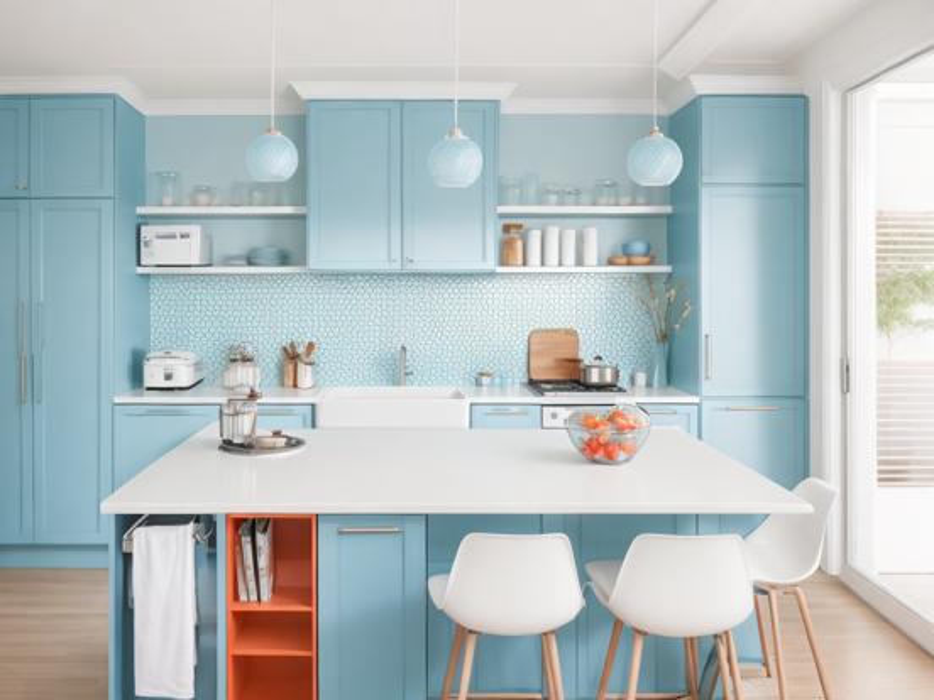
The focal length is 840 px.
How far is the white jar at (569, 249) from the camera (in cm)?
504.7
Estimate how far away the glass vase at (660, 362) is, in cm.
510.9
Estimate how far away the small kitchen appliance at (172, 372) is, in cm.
482.4
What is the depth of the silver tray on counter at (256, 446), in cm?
298.0
